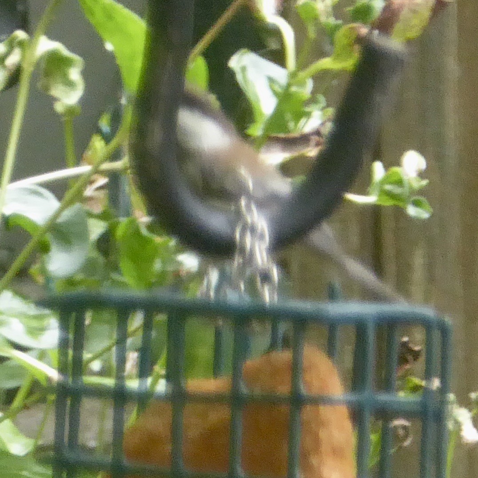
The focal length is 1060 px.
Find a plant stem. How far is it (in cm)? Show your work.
Location: (71, 173)
Endpoints: (8, 186), (127, 164)
Size in pixels = √((127 − 8)² + (186 − 164)²) = 121 px
Actual size ≈ 4.6 cm
Distance from the camera = focal length × actual size / size in pixels = 1060 × 4.6 / 121 = 40.3 cm
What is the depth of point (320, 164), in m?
0.31
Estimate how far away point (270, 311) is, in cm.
28.6
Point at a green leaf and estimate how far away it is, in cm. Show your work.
Location: (60, 234)
Endpoints: (15, 188), (82, 264)
Size in pixels = √((82 − 15)² + (264 − 188)²) = 101 px
Actual size ≈ 3.8 cm
Distance from the camera = focal length × actual size / size in pixels = 1060 × 3.8 / 101 = 39.9 cm
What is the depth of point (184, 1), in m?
0.29
